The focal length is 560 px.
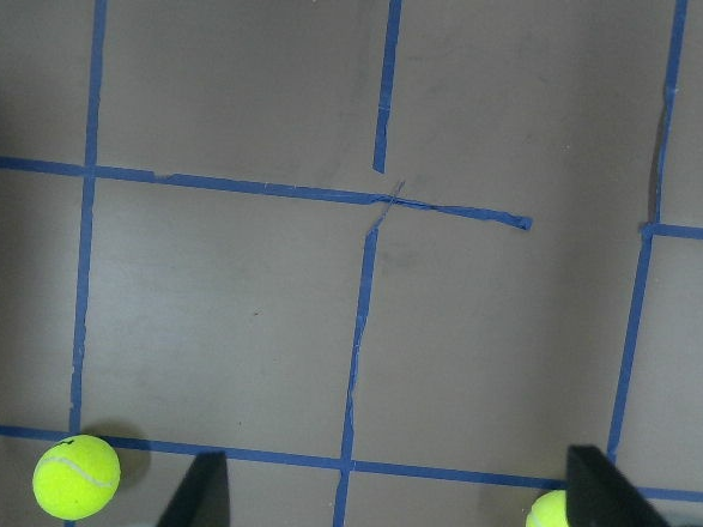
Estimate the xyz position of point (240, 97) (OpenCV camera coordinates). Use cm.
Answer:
(-9.3, -13.8, 46.2)

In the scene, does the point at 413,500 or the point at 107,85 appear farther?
the point at 413,500

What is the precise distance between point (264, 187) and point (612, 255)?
0.30 m

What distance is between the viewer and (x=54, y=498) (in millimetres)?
439

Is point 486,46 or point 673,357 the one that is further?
point 673,357

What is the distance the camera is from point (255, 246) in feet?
1.56

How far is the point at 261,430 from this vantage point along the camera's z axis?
0.50m

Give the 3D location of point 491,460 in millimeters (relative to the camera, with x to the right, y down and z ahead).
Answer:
(126, 177, 500)

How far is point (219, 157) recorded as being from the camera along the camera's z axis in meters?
0.47

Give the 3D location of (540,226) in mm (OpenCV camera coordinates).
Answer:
(162, -31, 475)

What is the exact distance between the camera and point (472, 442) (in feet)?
1.63

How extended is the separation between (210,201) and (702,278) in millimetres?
429

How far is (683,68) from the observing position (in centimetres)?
46.0

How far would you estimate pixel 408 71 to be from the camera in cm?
46.0

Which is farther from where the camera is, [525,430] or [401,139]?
[525,430]

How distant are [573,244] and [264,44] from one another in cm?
31.0

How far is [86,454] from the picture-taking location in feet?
1.48

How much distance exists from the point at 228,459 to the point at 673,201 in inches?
17.66

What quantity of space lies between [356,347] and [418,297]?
70mm

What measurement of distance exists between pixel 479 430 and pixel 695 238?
0.25 m

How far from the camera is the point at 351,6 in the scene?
0.45 metres
